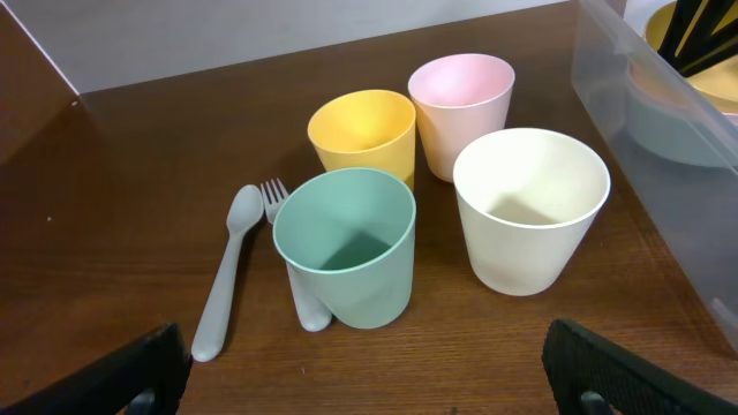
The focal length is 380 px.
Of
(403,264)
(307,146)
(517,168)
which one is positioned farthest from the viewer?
(307,146)

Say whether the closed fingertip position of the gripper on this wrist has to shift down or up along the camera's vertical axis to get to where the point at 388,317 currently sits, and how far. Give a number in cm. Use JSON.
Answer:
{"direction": "down", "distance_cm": 3.5}

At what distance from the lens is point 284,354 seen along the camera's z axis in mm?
243

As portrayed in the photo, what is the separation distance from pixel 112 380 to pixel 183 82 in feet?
2.02

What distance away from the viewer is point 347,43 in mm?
567

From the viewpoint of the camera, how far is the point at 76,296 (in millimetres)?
312

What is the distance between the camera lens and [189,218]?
0.35 meters

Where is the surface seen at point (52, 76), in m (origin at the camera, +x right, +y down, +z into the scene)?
(-0.515, -0.214, 0.599)

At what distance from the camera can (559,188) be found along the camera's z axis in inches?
8.70

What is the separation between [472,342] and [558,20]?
46.1 cm

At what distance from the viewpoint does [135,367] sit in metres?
0.07

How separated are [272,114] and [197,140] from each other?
95 mm

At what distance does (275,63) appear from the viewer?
0.56 m

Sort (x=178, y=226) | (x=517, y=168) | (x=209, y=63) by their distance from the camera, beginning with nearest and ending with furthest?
1. (x=517, y=168)
2. (x=178, y=226)
3. (x=209, y=63)

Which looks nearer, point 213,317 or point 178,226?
point 213,317

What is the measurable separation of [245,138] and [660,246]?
0.40 metres

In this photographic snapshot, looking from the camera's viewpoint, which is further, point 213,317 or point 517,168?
point 213,317

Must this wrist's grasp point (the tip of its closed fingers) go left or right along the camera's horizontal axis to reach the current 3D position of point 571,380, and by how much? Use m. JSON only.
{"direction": "right", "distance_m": 0.047}

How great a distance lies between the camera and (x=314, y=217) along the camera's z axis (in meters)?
0.23

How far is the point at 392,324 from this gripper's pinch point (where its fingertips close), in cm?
15.5

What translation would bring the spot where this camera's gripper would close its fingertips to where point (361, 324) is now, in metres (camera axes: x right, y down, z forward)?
(-0.005, 0.039, 0.141)

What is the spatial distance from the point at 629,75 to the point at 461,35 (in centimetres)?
30.4

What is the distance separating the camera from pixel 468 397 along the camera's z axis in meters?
0.20

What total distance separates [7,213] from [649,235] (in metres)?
0.62

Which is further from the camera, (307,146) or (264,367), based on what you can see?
(307,146)

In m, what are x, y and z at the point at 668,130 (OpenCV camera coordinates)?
(0.174, -0.045, 0.216)

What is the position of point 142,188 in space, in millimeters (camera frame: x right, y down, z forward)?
(-248, -22, 404)
